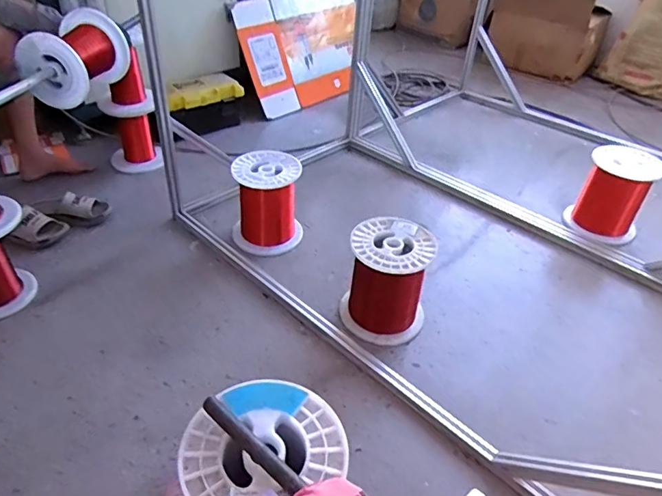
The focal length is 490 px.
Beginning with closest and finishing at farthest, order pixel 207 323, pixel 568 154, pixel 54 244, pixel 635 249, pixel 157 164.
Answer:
1. pixel 207 323
2. pixel 54 244
3. pixel 635 249
4. pixel 157 164
5. pixel 568 154

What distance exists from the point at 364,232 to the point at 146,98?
0.95 meters

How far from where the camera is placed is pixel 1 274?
1225mm

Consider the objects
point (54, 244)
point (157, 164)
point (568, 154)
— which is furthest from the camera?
point (568, 154)

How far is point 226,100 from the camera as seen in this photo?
1.95m

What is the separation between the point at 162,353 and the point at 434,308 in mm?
674

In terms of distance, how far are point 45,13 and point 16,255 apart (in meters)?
0.73

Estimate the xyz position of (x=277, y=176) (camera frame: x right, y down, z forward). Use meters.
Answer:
(-0.148, -0.194, 1.335)

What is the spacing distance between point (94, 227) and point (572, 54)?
232.2cm

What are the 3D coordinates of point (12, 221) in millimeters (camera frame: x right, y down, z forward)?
(-756, -64, 1125)

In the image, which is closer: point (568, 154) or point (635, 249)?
point (635, 249)

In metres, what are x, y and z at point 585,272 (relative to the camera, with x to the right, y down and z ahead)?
(0.728, 0.072, 1.467)

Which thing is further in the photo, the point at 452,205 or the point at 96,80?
the point at 452,205

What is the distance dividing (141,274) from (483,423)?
959mm

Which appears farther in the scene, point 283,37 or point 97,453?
point 283,37

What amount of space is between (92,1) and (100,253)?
2.793 feet

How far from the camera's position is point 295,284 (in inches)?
53.39

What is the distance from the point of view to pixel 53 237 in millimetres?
1371

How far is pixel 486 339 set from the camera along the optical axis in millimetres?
1225

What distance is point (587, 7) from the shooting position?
2.36 meters

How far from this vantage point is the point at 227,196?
1.60 metres

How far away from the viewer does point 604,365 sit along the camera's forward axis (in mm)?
1214

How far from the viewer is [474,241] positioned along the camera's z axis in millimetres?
1546
